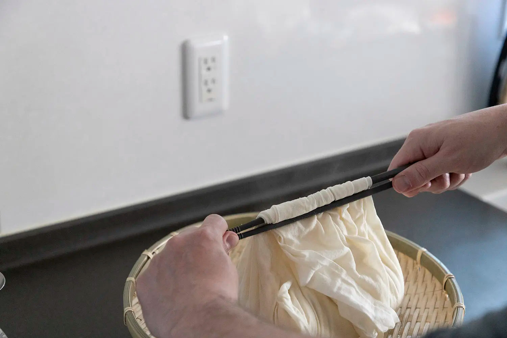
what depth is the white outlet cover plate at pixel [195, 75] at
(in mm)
1208 millimetres
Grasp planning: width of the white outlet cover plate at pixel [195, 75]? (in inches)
2.6 inches
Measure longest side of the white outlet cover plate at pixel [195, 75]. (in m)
0.120 metres
